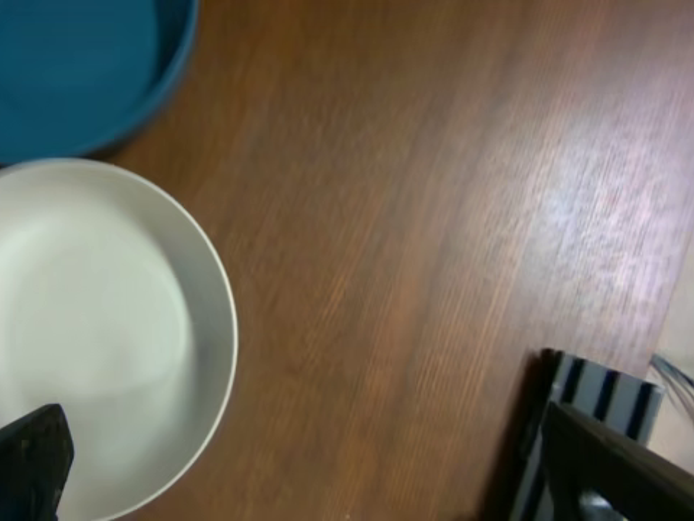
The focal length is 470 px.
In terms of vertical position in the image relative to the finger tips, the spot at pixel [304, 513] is further down.
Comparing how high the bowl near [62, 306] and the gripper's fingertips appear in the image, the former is higher.
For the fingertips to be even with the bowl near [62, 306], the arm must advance 8 in.
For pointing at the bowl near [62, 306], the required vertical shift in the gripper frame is down.
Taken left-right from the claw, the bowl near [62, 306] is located 6 in left.
